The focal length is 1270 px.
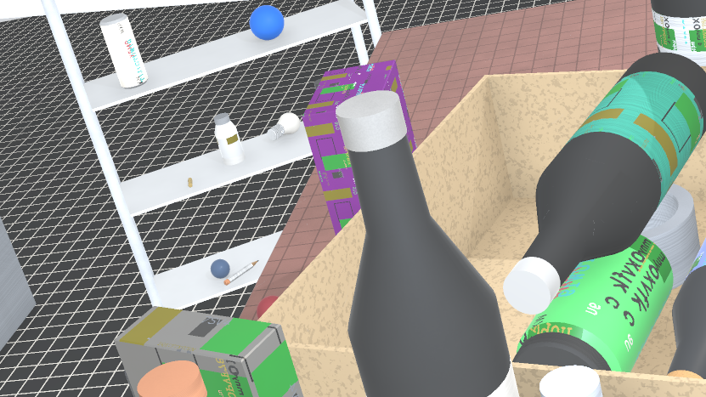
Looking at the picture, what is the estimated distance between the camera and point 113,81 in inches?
96.75

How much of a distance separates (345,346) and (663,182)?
24.5cm

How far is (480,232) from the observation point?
1069 mm

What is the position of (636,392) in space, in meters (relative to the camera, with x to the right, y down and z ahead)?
(0.147, 0.100, 0.657)

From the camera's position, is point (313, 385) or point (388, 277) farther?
point (313, 385)

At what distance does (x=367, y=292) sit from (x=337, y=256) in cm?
26.6

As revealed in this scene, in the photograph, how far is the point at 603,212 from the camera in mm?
803

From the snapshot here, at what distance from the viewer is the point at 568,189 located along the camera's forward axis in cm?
81.1

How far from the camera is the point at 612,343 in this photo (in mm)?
797

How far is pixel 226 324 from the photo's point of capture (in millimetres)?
694

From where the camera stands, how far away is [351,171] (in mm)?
1009

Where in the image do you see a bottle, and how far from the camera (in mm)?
(613, 173), 815 mm

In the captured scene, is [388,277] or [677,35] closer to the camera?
[388,277]

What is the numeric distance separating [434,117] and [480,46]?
7.72 inches

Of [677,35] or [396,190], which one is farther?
[677,35]

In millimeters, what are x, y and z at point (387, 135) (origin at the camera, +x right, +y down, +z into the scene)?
(16, -29, 577)

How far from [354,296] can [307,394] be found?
6.71 inches

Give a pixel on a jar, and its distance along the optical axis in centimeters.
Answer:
[601,312], 81.0 centimeters

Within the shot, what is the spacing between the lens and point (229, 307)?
2.959 m
